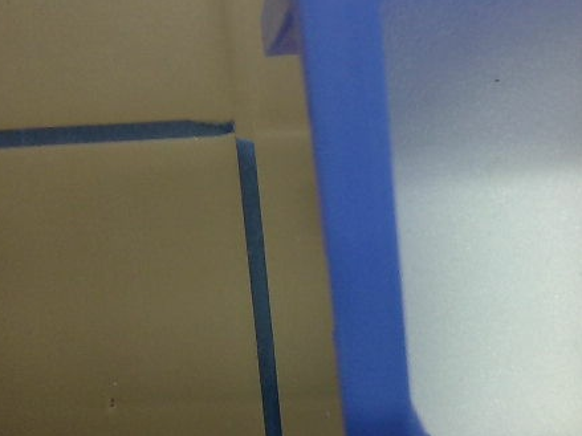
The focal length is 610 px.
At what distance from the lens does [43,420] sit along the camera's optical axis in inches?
15.04

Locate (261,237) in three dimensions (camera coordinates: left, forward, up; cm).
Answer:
(1.7, 35.7, -1.2)

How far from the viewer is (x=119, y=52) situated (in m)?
0.347

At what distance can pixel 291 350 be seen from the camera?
1.201ft

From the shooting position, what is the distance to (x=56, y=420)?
38.1 centimetres

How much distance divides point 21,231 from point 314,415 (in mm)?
202

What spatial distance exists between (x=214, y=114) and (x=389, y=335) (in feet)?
0.852

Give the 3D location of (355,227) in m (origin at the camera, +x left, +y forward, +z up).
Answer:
(-0.011, 0.104, -0.002)

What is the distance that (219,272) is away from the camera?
0.361 metres

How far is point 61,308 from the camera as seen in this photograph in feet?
1.215

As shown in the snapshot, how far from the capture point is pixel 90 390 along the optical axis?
1.237 feet

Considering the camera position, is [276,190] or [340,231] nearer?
[340,231]

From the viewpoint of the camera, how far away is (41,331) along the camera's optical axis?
0.373m

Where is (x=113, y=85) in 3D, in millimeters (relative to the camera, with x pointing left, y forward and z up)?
(96, 349, 72)

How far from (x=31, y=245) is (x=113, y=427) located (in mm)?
120

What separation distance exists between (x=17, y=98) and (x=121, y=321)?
5.36 inches

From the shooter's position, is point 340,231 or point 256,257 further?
point 256,257

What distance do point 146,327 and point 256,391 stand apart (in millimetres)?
76

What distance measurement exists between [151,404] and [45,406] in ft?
0.209

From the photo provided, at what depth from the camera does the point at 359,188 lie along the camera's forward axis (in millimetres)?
103
